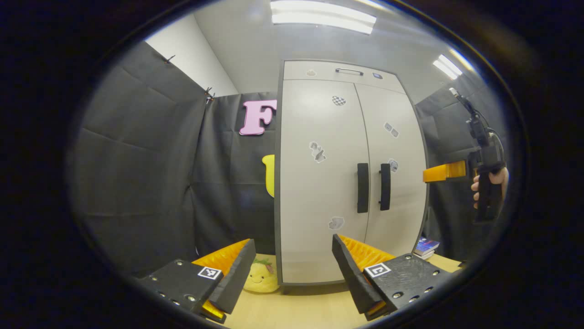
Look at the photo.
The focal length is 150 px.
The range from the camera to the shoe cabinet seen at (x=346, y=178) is 39.9 centimeters.
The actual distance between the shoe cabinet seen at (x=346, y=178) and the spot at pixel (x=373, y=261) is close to 34.0 centimeters.
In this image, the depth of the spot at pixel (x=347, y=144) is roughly 40.8 centimeters.
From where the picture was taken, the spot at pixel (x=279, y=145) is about 41.2 centimeters away.
